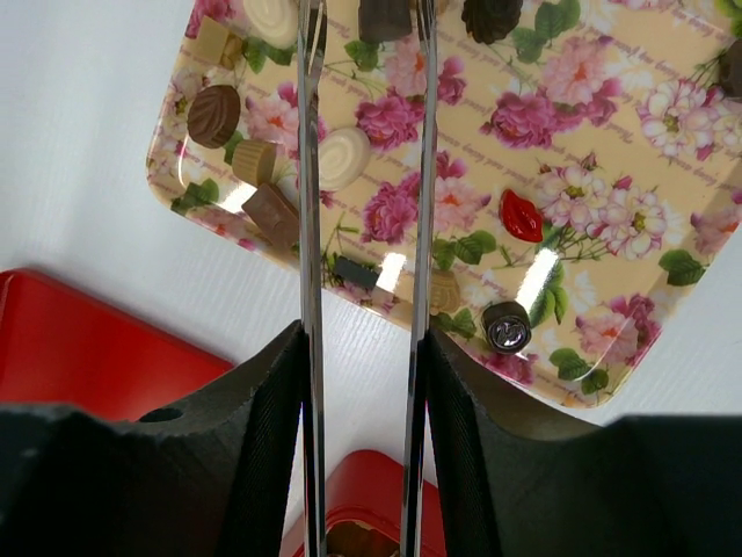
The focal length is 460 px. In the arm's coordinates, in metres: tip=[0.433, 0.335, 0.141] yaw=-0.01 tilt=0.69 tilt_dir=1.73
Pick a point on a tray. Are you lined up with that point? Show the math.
Tray: at (609, 130)
Spot straight below the gripper: (395, 270)
Error right in the picture ≈ 0.109 m
Error up in the picture ≈ 0.077 m
Picture right, in the arm's axes = (cos(yaw), sin(yaw)) = (cos(-0.01), sin(-0.01)) = (1.000, -0.010)
Picture up, in the arm's axes = (-sin(yaw), cos(yaw)) = (0.010, 1.000)
Move = error right · picture right + error up · picture up = 0.109 · (1.000, -0.010) + 0.077 · (0.010, 1.000) = (0.110, 0.076) m
Goal = tip + move = (0.433, 0.335) + (0.110, 0.076) = (0.543, 0.411) m
Length of the move = √(0.110² + 0.076²) = 0.134 m
Lined up (within 0.02 m)? 0.134 ≥ 0.02, so no
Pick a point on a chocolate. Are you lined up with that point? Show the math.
Chocolate: at (215, 109)
Spot straight below the gripper: (395, 270)
Error right in the picture ≈ -0.097 m
Error up in the picture ≈ 0.088 m
Picture right, in the arm's axes = (cos(yaw), sin(yaw)) = (cos(-0.01), sin(-0.01)) = (1.000, -0.010)
Picture up, in the arm's axes = (-sin(yaw), cos(yaw)) = (0.010, 1.000)
Move = error right · picture right + error up · picture up = -0.097 · (1.000, -0.010) + 0.088 · (0.010, 1.000) = (-0.096, 0.089) m
Goal = tip + move = (0.433, 0.335) + (-0.096, 0.089) = (0.337, 0.424) m
Length of the move = √((-0.096)² + 0.089²) = 0.131 m
Lined up (within 0.02 m)? 0.131 ≥ 0.02, so no
